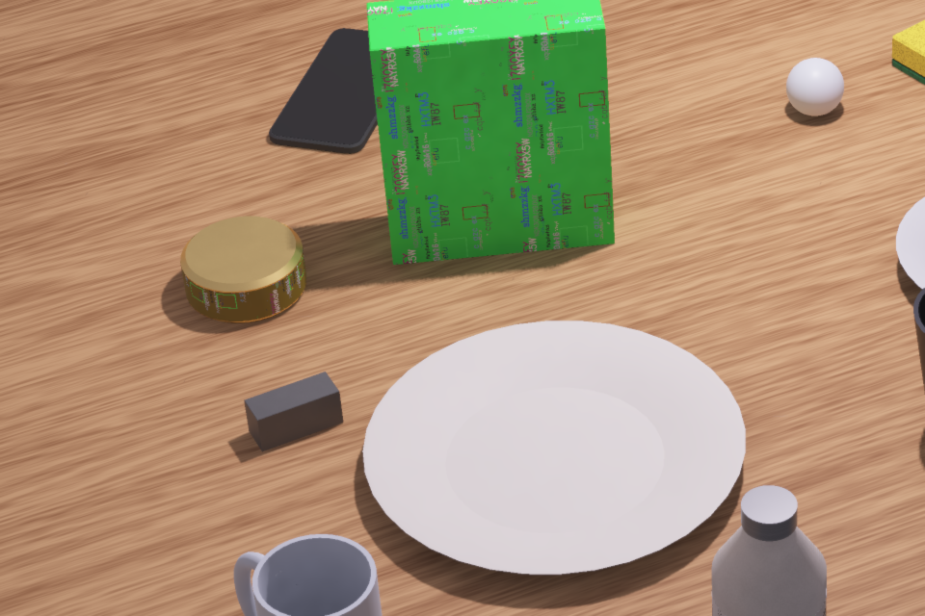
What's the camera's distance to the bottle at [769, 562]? 1.42 meters
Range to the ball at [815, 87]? 1.95 meters
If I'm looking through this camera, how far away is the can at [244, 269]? 1.82 meters
